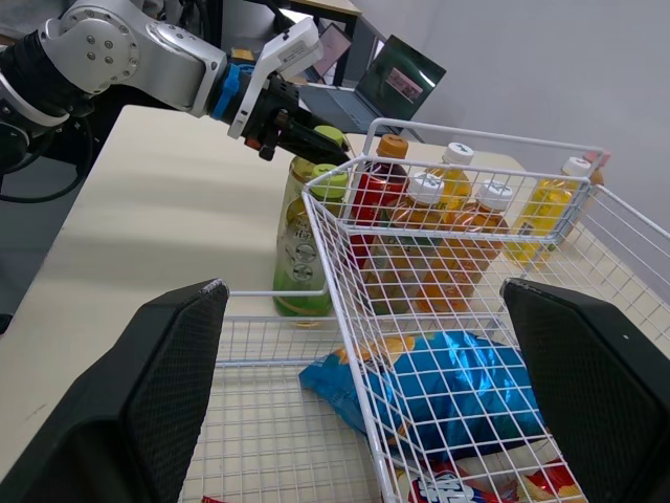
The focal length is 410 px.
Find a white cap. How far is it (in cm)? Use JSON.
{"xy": [494, 194], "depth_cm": 36.0}
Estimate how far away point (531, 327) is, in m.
0.091
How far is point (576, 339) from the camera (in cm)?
7.3
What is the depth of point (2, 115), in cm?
30.0
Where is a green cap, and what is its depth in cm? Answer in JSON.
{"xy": [333, 188], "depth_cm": 26.3}
